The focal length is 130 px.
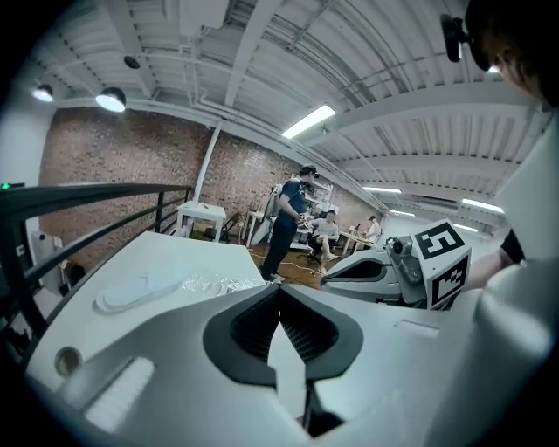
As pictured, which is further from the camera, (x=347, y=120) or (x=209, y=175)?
(x=209, y=175)

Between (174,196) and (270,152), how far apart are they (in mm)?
2415

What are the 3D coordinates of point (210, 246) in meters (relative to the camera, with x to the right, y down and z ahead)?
(-0.364, 0.135, 0.660)

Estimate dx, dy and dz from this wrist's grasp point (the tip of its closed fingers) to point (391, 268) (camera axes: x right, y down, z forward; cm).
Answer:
(15.5, 1.4, 4.1)

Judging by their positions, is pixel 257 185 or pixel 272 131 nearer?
pixel 272 131

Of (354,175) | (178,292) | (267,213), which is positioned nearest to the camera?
(178,292)

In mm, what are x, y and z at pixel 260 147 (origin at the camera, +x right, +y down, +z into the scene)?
(-427, -1776, 2889)

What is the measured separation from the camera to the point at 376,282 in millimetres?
144

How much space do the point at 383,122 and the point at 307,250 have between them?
10.597ft

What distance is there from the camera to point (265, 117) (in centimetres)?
250.1

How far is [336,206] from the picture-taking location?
14.104 ft

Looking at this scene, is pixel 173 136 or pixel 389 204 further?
pixel 389 204

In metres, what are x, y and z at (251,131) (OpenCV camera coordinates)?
(-0.636, -2.089, 2.678)

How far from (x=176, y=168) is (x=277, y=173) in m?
2.294

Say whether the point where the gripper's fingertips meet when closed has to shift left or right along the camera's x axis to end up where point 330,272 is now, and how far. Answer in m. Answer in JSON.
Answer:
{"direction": "right", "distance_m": 0.074}

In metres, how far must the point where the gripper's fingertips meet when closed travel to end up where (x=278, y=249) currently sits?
1.584

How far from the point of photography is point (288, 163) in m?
3.269

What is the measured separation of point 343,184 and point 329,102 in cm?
297.3

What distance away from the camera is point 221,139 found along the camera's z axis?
2493 millimetres

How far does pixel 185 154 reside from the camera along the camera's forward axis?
2262 mm

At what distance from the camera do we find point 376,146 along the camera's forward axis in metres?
2.237

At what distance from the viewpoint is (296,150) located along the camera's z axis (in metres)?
3.172

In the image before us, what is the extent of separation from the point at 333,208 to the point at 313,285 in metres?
2.887

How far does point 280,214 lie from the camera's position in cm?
158.0

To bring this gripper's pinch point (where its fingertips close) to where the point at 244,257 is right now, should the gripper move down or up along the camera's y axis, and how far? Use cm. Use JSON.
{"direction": "down", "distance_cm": 13.4}

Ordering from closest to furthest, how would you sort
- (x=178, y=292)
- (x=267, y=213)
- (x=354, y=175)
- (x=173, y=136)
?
(x=178, y=292), (x=267, y=213), (x=173, y=136), (x=354, y=175)

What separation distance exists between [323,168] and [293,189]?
2.781 metres
